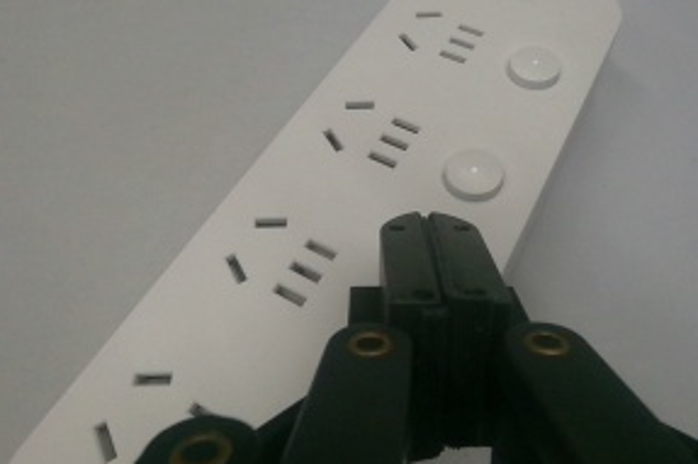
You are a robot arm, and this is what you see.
> In this picture, how far from the camera is the round buttons, in inches?
5.2
> Looking at one of the round buttons, how wide is it, in inches?
0.6
> Depth estimate for the strip, please. In inches, please.
5.3
